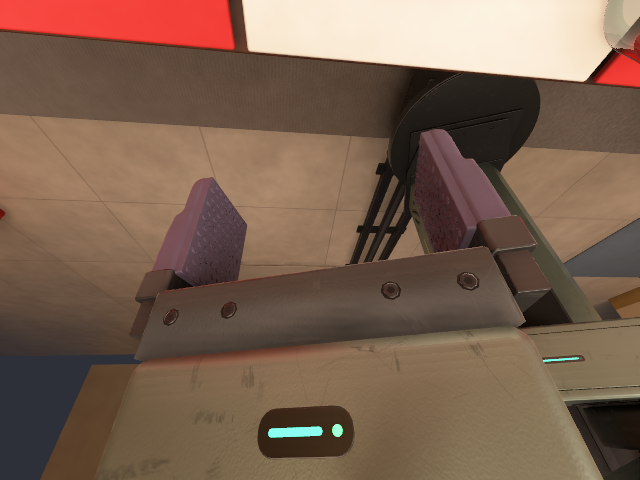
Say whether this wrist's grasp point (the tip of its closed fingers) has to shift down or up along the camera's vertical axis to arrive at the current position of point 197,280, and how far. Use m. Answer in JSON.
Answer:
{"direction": "down", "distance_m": 0.043}

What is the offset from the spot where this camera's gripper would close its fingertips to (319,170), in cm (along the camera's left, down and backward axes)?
(0.2, -29.5, -104.9)

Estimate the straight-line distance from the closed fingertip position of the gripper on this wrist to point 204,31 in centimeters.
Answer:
12.4

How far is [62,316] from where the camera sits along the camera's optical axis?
8.233 feet

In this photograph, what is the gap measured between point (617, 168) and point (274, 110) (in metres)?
1.64

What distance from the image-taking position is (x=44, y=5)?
0.468 ft

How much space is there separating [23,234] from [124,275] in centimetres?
58.0

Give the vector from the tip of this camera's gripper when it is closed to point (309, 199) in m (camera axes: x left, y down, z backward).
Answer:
(0.054, -0.184, -1.198)

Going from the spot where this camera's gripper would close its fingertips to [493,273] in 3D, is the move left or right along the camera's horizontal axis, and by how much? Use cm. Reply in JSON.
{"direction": "right", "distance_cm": 4.1}

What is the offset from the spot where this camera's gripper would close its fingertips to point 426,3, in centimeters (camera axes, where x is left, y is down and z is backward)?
(-6.2, -11.0, -1.9)

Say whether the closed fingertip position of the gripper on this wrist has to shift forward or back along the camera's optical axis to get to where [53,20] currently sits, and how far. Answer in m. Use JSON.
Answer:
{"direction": "forward", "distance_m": 0.019}

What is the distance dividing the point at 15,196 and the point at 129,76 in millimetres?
1013

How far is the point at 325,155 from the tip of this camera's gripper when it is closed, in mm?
1043

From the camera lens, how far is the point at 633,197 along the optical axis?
139.8cm

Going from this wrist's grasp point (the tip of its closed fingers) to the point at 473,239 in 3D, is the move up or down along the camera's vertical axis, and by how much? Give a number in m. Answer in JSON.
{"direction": "down", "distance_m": 0.027}

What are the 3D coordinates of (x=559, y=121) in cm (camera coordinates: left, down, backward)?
(-94.9, -47.0, -100.6)

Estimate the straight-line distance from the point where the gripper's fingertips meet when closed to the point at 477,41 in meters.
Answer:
0.15

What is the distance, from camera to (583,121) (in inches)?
39.76

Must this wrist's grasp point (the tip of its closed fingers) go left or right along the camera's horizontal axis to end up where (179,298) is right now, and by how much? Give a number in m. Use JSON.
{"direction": "left", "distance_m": 0.041}

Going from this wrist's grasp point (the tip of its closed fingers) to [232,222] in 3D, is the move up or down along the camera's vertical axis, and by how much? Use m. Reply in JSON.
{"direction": "down", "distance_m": 0.018}
